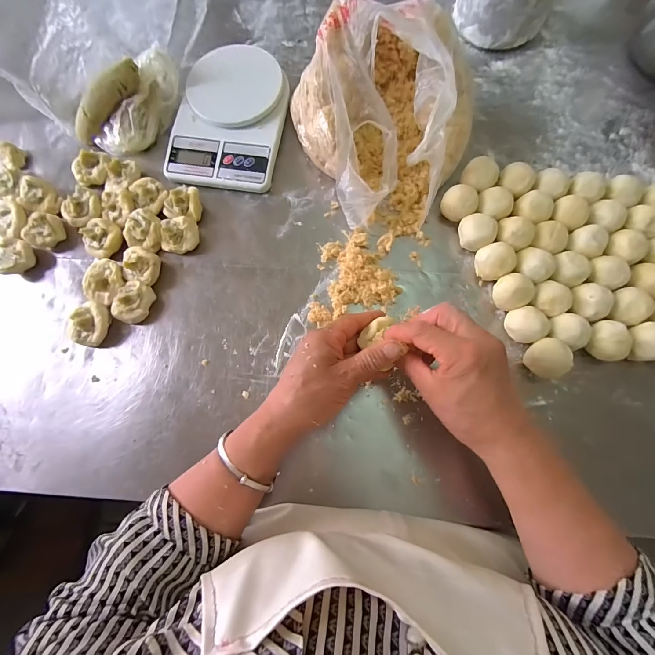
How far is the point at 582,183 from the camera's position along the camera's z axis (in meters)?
0.397

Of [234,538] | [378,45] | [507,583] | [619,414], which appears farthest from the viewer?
[378,45]

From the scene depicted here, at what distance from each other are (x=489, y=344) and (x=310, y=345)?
0.152 meters

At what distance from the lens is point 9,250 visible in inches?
16.12

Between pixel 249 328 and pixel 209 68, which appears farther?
pixel 209 68

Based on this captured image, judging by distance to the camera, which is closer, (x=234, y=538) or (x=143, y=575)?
(x=143, y=575)

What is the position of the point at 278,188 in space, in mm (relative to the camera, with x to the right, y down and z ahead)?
(-69, -197, 458)

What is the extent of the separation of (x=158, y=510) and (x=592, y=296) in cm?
48.9

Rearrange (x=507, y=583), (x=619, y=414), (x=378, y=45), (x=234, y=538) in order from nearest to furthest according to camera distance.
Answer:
(x=507, y=583) → (x=234, y=538) → (x=619, y=414) → (x=378, y=45)

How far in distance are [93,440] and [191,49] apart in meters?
0.593

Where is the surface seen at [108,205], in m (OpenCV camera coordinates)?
(-0.291, -0.162, 0.428)

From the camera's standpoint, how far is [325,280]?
42.2 cm

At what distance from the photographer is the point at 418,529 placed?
0.313 m

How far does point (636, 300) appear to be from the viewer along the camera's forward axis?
365 mm

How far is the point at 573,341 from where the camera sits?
1.181 ft

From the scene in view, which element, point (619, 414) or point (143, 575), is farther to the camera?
point (619, 414)

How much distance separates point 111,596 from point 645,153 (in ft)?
2.557

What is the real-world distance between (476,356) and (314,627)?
206mm

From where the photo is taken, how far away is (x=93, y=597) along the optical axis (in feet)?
0.799

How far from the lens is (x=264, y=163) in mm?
441

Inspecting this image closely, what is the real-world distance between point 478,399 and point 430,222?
27.2cm

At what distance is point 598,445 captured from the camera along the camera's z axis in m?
0.360

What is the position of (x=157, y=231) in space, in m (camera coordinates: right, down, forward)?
(-0.221, -0.125, 0.419)
